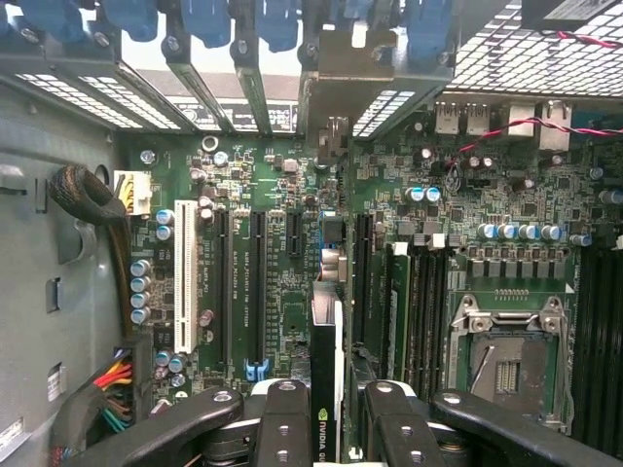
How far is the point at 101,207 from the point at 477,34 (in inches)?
6.56

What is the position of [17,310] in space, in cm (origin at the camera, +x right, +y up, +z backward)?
(-11.1, -2.8, -14.3)

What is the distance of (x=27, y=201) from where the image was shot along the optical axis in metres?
0.15

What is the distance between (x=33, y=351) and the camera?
15.3cm

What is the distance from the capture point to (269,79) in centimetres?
12.9

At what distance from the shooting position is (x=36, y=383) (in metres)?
0.15

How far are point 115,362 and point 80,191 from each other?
9.2cm

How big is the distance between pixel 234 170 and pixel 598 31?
0.17 metres

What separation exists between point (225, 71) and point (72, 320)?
0.451ft

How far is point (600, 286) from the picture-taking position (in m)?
0.24

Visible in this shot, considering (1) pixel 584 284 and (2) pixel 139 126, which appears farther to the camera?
(1) pixel 584 284

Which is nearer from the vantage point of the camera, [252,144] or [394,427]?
[394,427]

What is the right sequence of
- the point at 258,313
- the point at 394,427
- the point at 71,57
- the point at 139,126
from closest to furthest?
the point at 394,427, the point at 71,57, the point at 139,126, the point at 258,313

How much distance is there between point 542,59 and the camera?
0.488 feet

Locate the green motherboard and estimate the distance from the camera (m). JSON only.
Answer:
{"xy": [282, 321], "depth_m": 0.231}

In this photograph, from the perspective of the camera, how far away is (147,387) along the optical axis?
0.711 feet

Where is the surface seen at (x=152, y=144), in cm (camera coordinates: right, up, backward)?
(-9.1, 5.4, -22.0)

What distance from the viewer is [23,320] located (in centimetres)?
14.7
